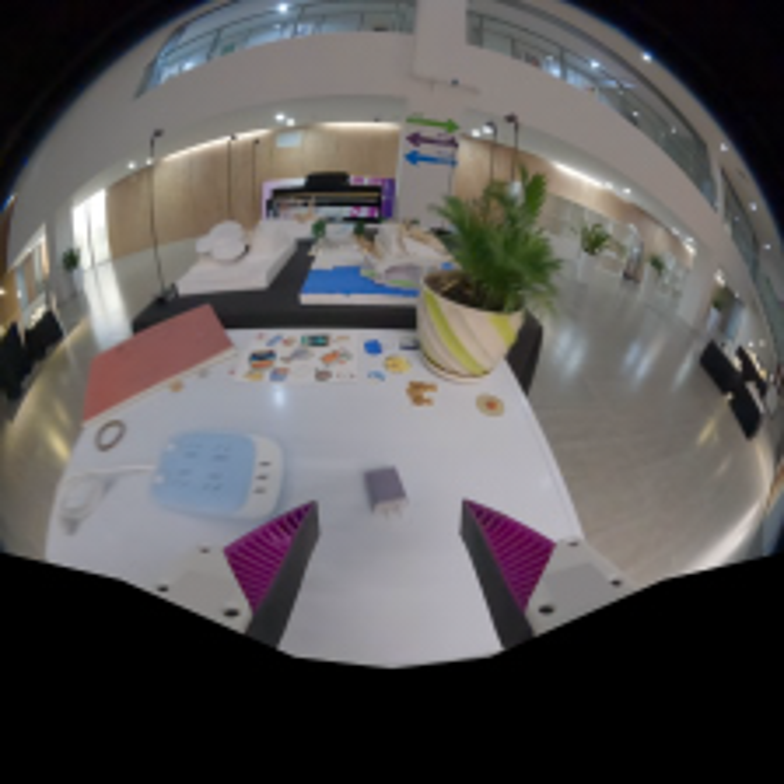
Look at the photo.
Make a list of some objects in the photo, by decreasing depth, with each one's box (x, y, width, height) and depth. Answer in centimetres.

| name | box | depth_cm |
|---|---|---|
| potted green plant | [581, 224, 31, 32] | 373.1 |
| red book | [84, 304, 150, 120] | 54.1 |
| colorful sticker sheet | [234, 329, 126, 56] | 54.1 |
| round wooden piece | [476, 396, 28, 20] | 49.5 |
| potted green plant | [416, 168, 144, 214] | 41.4 |
| blue white power strip | [150, 430, 134, 88] | 29.9 |

